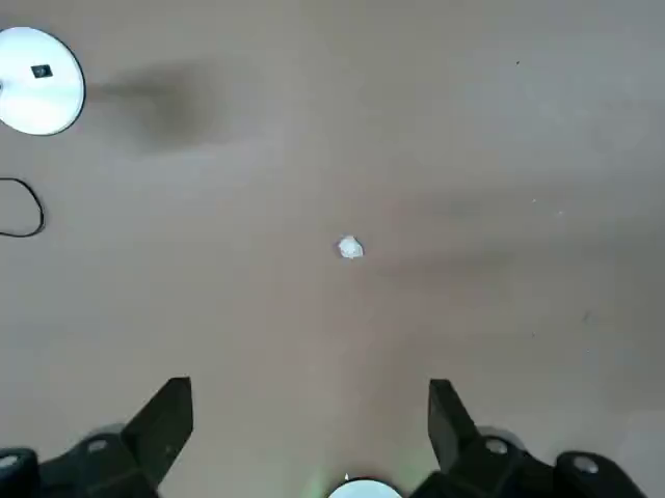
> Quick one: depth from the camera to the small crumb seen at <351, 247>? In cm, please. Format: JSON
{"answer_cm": 60.0}
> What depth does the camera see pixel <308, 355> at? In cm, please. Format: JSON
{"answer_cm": 64.5}
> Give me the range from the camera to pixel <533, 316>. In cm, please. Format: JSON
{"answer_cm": 62.5}
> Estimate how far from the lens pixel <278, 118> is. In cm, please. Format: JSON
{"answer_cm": 56.7}
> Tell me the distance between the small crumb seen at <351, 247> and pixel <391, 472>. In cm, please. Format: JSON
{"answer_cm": 40.5}
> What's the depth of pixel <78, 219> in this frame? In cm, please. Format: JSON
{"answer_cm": 60.5}
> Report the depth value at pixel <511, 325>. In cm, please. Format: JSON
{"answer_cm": 62.8}
